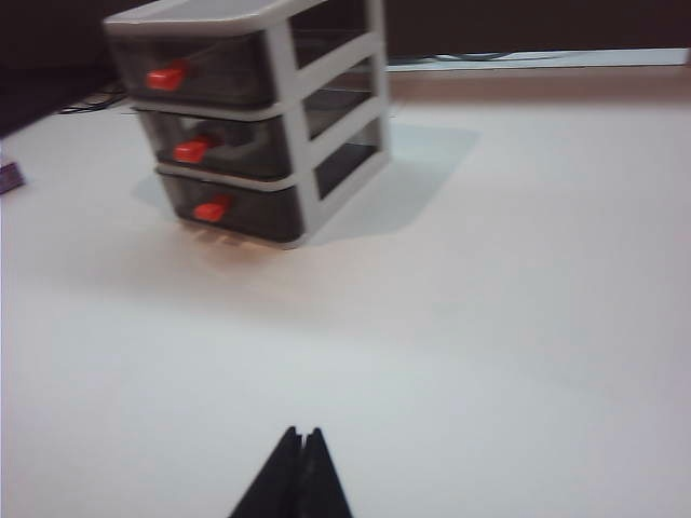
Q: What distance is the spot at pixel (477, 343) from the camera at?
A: 10.7 in
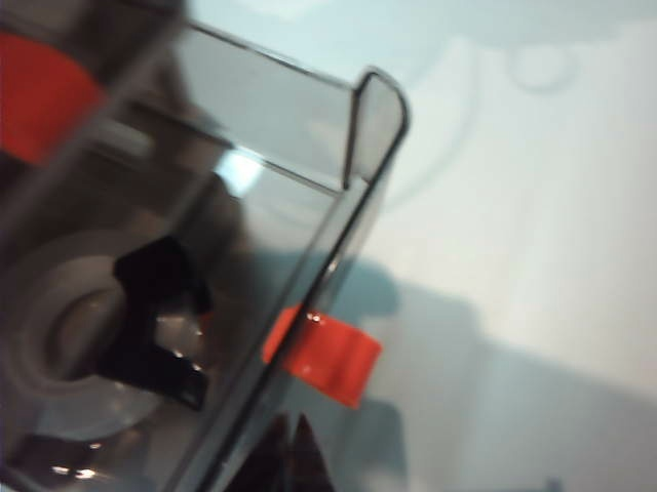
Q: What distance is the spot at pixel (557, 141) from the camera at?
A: 9.6 in
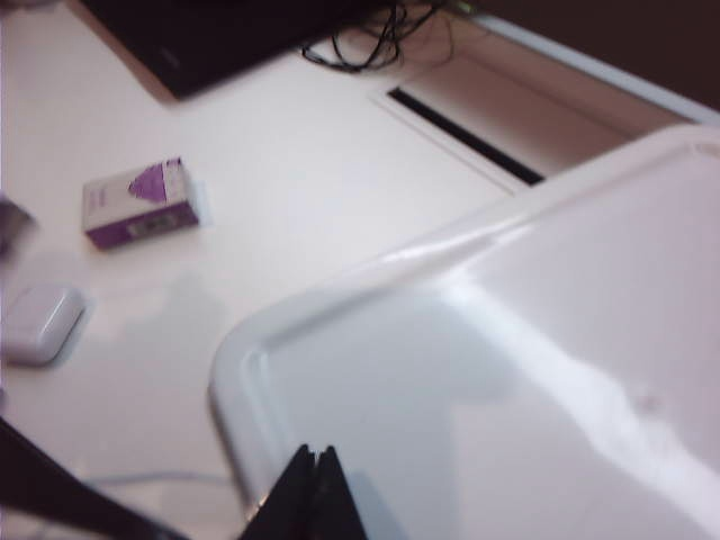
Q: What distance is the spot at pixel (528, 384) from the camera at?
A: 10.7 in
